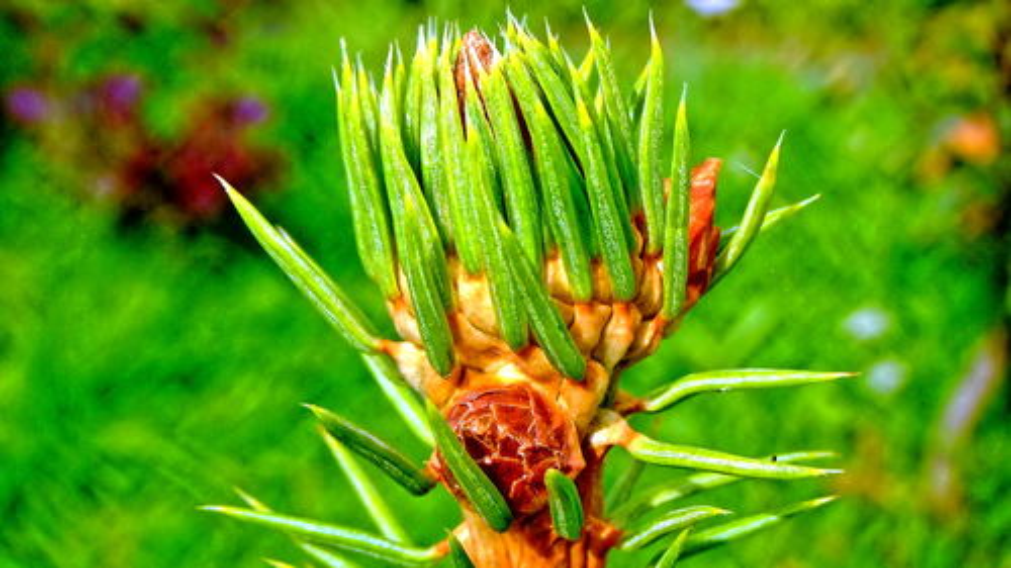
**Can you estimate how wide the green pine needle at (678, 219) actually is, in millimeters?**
1

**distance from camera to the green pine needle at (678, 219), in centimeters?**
9.3

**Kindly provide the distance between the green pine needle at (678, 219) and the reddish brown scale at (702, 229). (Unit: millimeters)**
4

